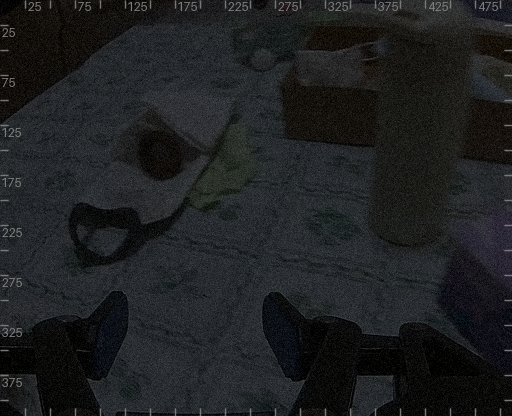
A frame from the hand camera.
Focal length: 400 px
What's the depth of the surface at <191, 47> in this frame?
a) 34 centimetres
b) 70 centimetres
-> b
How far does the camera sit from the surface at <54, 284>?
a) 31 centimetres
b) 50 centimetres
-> a
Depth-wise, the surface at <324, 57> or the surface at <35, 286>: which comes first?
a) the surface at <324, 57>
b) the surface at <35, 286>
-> b
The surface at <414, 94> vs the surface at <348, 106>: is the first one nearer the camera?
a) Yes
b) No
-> a
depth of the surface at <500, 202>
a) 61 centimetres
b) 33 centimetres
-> b
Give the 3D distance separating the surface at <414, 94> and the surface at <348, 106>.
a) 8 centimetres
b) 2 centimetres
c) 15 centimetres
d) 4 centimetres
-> c
